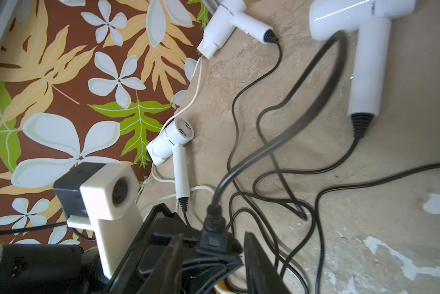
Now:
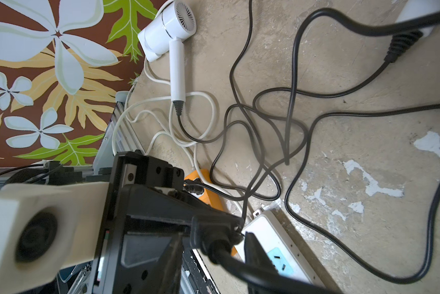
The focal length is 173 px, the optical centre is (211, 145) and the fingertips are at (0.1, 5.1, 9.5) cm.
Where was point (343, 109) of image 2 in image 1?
[338, 183]
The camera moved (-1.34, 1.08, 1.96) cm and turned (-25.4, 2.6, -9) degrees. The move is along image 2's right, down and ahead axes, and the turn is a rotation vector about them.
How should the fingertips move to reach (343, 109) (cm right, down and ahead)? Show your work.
In image 1: (338, 183)
Lens distortion: small
With the camera's turn undone = (338, 183) rotated by (25.4, -2.6, 9) degrees = (323, 123)
Shift in x = 323 - 343 = -20 px
Pixels from centre = 323 - 211 = 112 px
Depth = (focal length × move right - pixels from centre × move ahead) / shift = (173 × (-1.34) - 112 × 1.96) / (-20) = (-231.82 - 219.52) / (-20) = -451.34 / (-20) = 22.6 cm
Right of the camera ≈ 17.2 cm
Down from the camera ≈ -4.4 cm
From the fingertips = (right, down, depth) - fingertips = (17.2, -4.4, 22.6) - (0.1, 5.1, 9.5) = (17.1, -9.5, 13.1) cm
Between the fingers? no
